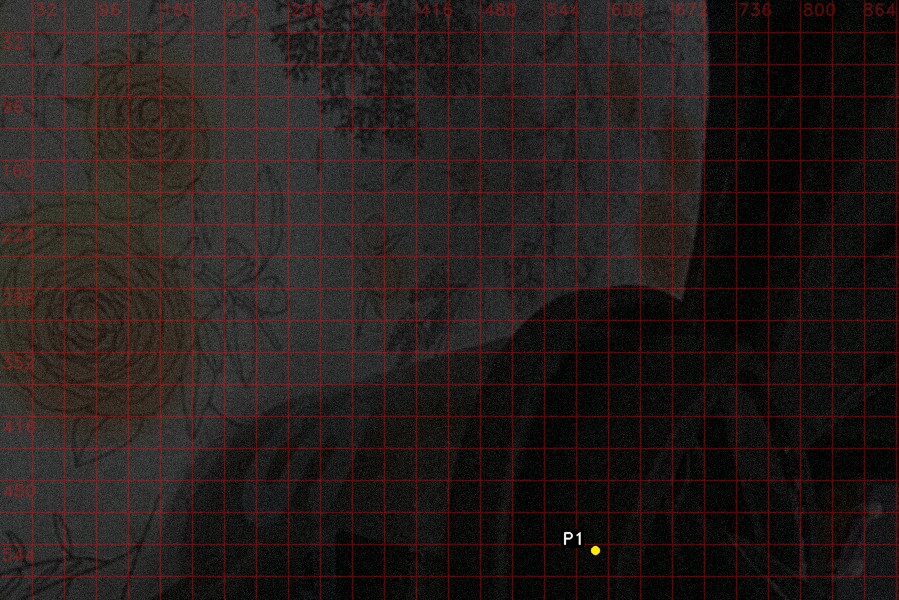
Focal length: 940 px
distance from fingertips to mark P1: 3.4 centimetres.
